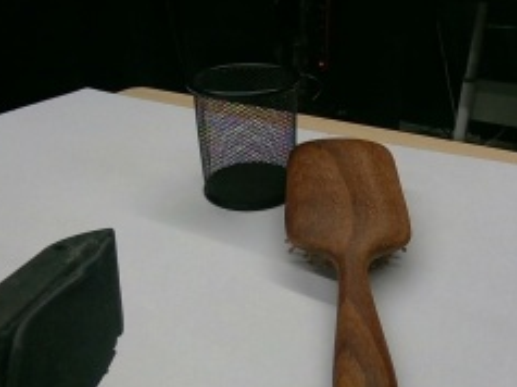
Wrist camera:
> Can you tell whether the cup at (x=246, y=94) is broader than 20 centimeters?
no
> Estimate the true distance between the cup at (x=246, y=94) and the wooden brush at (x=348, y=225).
12.0 centimeters
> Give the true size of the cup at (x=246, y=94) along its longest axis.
12.7 centimeters
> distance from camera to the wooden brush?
29.4 centimeters
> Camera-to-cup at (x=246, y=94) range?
33.4 centimeters
